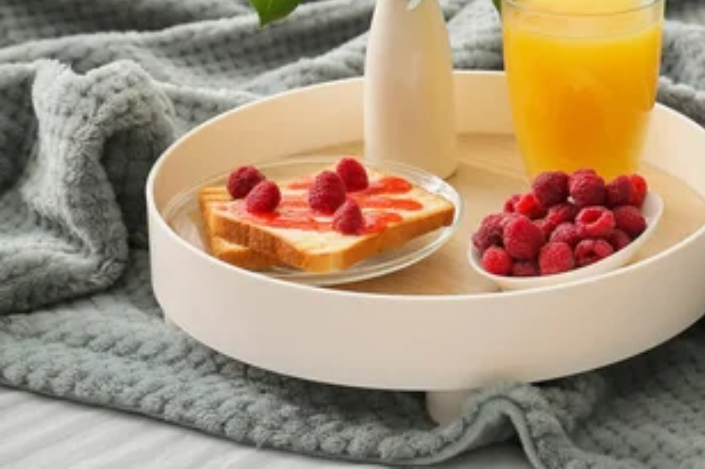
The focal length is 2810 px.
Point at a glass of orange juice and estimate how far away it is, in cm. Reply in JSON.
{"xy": [582, 62], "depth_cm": 167.7}
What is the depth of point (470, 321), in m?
1.486
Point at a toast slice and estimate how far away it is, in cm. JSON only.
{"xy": [317, 229], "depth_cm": 155.1}
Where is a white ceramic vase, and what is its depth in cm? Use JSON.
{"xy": [408, 85], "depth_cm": 168.6}
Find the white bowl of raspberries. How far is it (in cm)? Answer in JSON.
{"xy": [566, 229], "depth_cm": 154.8}
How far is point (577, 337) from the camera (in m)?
1.512
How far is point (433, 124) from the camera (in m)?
1.701
